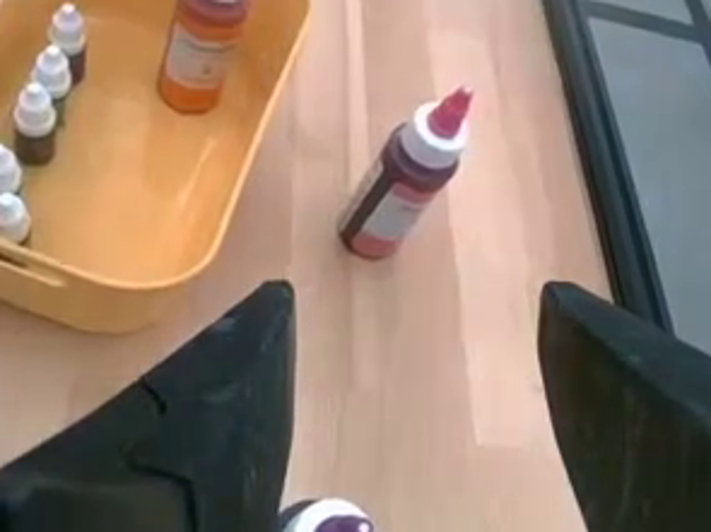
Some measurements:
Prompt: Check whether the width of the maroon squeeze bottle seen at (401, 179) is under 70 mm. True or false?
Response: true

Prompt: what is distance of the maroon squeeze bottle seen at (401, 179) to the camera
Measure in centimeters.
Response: 36.2 cm

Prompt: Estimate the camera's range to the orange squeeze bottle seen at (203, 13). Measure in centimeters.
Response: 36.9 cm

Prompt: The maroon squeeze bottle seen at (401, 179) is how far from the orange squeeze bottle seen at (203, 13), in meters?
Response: 0.121 m

